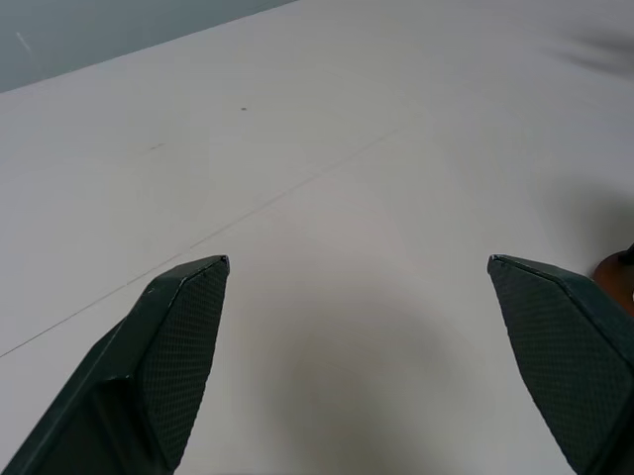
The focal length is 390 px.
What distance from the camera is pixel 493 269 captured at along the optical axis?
10.3 cm

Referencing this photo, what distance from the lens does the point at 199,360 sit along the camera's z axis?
81 mm

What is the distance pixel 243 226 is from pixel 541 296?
0.282 m

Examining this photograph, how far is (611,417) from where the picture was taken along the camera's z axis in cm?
6.0

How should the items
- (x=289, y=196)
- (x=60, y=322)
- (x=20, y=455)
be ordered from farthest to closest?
(x=289, y=196), (x=60, y=322), (x=20, y=455)

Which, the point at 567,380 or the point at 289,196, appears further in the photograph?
the point at 289,196

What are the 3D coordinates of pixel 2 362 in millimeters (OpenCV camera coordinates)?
(-217, 85, 264)

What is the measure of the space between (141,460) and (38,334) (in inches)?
10.93

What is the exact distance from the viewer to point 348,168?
0.383m

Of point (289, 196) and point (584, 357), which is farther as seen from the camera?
point (289, 196)

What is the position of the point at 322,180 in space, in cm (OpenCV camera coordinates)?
(0.5, -5.7, 37.4)

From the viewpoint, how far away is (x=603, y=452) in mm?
62

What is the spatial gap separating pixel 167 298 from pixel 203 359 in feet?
0.066

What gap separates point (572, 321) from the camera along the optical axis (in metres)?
0.069

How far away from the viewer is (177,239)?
332 mm

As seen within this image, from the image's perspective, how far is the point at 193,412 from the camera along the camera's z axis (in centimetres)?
7.8

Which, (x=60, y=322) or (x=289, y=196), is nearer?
(x=60, y=322)

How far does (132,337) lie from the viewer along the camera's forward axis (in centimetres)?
6.3

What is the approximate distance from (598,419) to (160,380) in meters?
0.072

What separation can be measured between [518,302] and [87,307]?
0.302 m

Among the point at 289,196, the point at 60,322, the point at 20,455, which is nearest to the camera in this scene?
the point at 20,455

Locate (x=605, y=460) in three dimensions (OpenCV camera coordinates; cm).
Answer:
(4.6, 3.5, 6.1)
